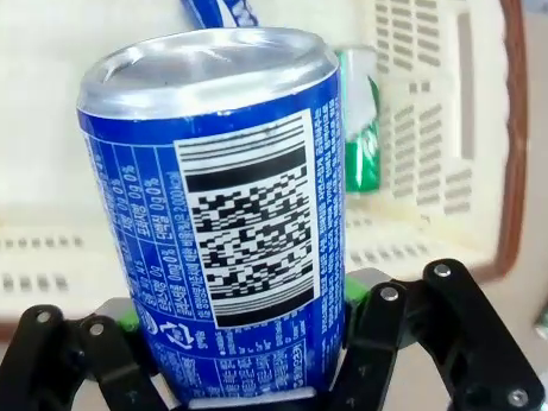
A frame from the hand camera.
Imagine someone sliding the green can at (361, 101) over to the blue drink can at (210, 126). Right or left, in the image? -> left
Can you confirm whether the blue drink can at (210, 126) is narrower than 100mm? -> yes
Which is it for the blue drink can at (210, 126) to reach the green can at (361, 101): farther from the camera, or closer to it? -> farther
